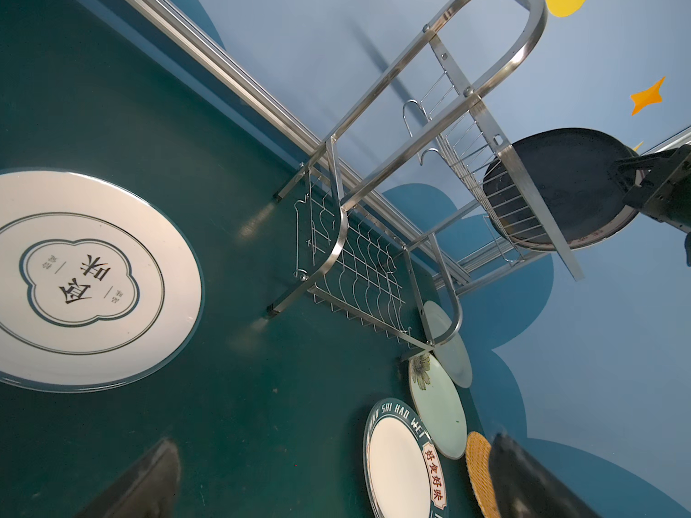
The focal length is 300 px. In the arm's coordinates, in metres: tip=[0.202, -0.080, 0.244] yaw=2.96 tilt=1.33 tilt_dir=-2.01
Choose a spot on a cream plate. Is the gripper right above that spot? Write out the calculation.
Cream plate: pixel (53, 285)
Going straight down, the gripper lands at: (98, 516)
Error right in the picture ≈ -0.100 m
Error up in the picture ≈ 0.134 m
Picture right, in the arm's axes = (cos(yaw), sin(yaw)) = (cos(2.96), sin(2.96)) = (-0.984, 0.181)
Picture up, in the arm's axes = (-sin(yaw), cos(yaw)) = (-0.181, -0.984)
Move = error right × picture right + error up × picture up = -0.100 × (-0.984, 0.181) + 0.134 × (-0.181, -0.984) = (0.074, -0.150) m
Target = tip + move = (0.202, -0.080) + (0.074, -0.150) = (0.276, -0.230) m
Length of the move = √(0.074² + (-0.150)²) = 0.167 m
Lined up (within 0.02 m)? 0.167 ≥ 0.02, so no
